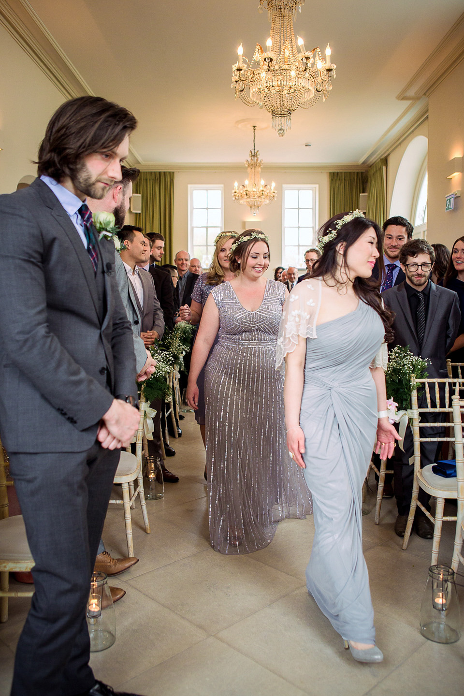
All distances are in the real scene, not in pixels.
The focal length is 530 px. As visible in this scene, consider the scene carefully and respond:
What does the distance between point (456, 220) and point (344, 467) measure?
5.91 m

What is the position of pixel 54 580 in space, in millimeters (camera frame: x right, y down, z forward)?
(-480, 628, 1437)

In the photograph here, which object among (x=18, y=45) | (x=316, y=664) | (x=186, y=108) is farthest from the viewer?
(x=186, y=108)

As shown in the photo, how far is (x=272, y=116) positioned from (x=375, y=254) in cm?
456

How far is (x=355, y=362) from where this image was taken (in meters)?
2.37

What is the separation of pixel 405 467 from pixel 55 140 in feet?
9.91

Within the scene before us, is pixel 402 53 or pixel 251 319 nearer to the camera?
pixel 251 319

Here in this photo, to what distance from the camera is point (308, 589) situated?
262 cm

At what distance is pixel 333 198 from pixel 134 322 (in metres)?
10.5

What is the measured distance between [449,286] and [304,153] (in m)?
8.20

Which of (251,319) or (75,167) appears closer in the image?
(75,167)

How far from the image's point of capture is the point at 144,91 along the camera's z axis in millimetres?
8320

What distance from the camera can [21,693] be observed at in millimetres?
1411

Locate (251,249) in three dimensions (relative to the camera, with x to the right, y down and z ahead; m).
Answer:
(0.13, -0.63, 3.40)

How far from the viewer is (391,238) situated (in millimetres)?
4594

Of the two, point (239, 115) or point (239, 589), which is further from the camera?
point (239, 115)

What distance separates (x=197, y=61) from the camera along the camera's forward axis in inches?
287

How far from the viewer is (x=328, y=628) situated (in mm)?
2400

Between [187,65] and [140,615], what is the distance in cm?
719

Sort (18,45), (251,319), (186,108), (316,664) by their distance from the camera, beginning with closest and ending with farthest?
(316,664), (251,319), (18,45), (186,108)

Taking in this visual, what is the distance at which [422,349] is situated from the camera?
11.6 feet

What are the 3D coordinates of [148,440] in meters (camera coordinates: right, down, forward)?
(-0.72, 0.80, 4.59)

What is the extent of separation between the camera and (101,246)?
1721mm
